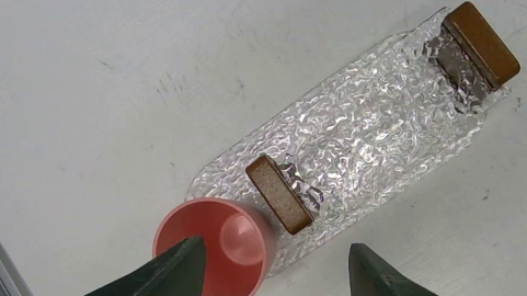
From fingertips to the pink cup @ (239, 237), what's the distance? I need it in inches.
That's about 9.4 inches.

